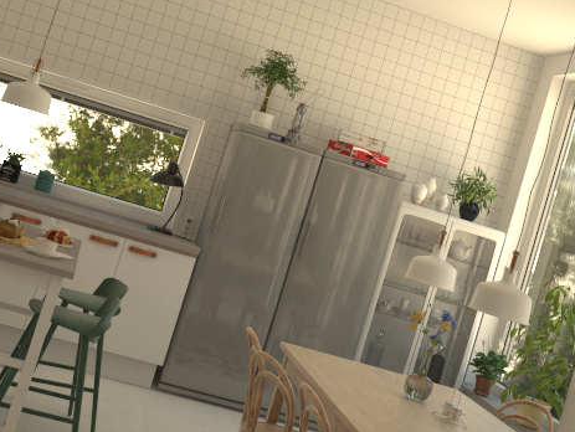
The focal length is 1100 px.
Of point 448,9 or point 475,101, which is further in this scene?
point 475,101

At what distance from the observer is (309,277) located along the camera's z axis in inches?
281

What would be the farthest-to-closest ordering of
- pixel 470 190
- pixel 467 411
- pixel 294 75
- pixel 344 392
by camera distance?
1. pixel 470 190
2. pixel 294 75
3. pixel 467 411
4. pixel 344 392

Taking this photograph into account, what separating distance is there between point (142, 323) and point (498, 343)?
8.03 feet

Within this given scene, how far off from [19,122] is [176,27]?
1.22 m

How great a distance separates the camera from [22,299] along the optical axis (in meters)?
6.82

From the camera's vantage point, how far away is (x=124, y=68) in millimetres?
7364

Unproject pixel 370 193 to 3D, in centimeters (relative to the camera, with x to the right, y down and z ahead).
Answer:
(54, -15, 716)

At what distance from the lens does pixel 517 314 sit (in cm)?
382

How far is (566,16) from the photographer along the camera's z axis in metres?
6.37

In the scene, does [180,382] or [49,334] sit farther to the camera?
[180,382]

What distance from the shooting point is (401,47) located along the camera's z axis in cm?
766

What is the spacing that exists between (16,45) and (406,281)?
2.99 metres

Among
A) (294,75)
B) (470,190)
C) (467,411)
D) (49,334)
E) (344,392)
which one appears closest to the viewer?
(344,392)

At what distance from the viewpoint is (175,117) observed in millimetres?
7579

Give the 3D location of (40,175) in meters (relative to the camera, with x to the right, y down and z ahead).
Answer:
(-1.61, -0.27, 7.34)

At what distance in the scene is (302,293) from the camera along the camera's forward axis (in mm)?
7134

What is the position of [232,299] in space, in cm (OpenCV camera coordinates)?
(-34, 53, 706)

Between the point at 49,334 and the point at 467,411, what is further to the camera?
the point at 49,334

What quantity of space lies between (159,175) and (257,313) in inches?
43.0

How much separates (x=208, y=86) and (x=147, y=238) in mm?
1213

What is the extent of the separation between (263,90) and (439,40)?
4.28 feet

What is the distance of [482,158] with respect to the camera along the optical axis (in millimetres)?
7811
